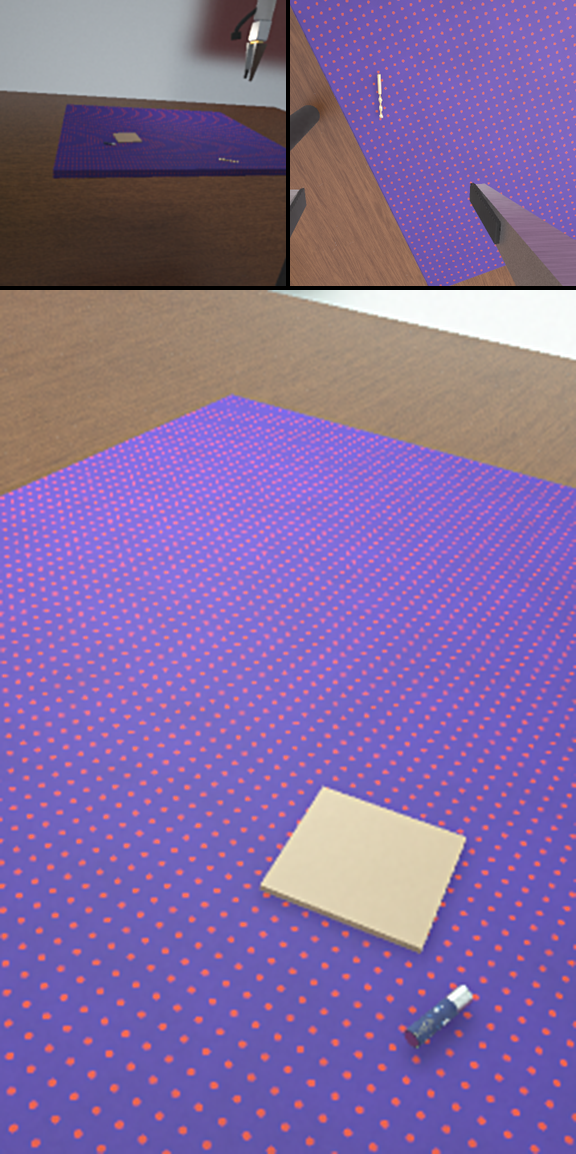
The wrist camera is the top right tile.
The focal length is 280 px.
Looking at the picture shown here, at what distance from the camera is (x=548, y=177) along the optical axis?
0.501 meters

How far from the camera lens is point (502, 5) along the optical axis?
0.400 metres

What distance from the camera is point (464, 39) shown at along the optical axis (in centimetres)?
40.5

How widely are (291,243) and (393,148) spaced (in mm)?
1163

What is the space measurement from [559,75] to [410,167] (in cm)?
26.4

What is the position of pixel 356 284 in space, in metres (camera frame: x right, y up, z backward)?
(-0.396, -0.718, -1.423)

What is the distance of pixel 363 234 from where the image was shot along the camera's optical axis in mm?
1340

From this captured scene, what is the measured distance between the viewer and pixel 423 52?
40.0 cm

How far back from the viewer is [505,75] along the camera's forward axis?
0.433 meters

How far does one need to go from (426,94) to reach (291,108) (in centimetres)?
89.5

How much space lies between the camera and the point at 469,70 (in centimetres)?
42.0

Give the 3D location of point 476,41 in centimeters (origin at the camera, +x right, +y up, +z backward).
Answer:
(6.2, 14.8, -40.9)

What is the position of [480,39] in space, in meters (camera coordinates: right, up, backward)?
(0.067, 0.150, -0.409)

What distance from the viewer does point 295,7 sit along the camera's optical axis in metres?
0.349

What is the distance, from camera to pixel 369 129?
0.422 metres
